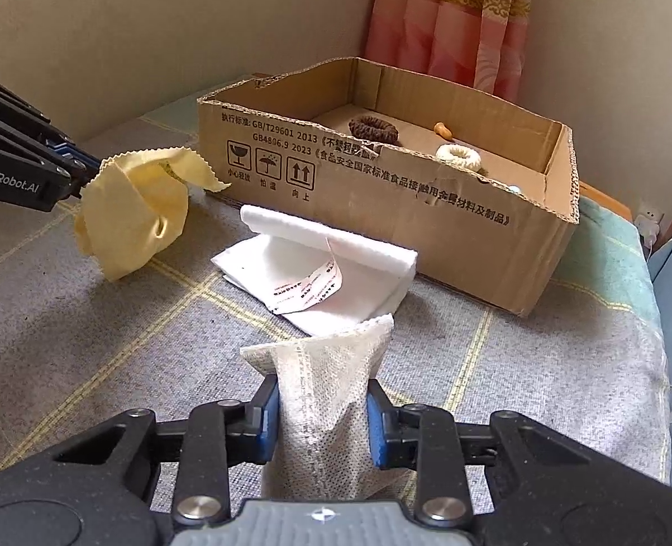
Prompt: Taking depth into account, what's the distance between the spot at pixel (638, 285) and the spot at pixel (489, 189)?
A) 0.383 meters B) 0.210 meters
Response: B

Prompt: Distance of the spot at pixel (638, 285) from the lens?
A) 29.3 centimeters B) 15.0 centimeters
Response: A

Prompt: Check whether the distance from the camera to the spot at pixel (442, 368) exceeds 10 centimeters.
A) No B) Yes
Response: B

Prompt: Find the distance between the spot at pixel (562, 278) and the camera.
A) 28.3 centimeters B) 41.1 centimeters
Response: A

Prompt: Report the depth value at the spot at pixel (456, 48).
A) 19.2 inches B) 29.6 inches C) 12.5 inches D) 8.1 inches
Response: B

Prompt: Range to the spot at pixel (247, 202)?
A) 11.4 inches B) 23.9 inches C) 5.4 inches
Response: A

